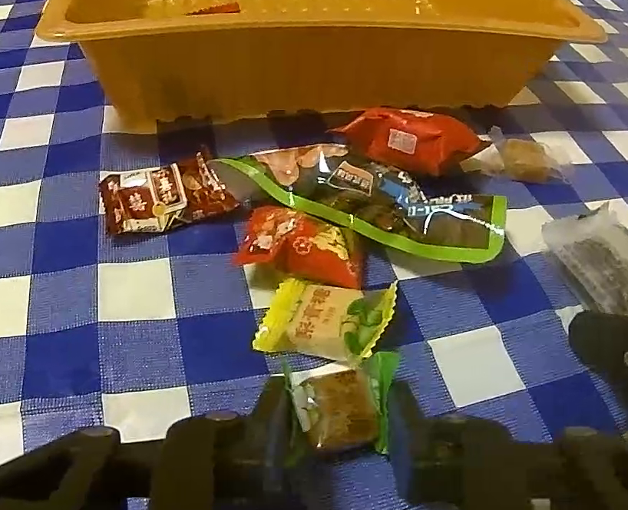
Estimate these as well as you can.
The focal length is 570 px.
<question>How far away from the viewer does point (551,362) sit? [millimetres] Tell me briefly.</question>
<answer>I'd estimate 189 mm.</answer>
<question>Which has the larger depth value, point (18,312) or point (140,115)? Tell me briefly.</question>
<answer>Farther: point (140,115)</answer>
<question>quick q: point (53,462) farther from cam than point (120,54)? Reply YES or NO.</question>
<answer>NO.</answer>
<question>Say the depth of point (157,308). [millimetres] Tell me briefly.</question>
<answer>About 195 mm.</answer>
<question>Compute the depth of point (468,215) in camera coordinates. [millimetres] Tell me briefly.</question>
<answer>Roughly 193 mm.</answer>
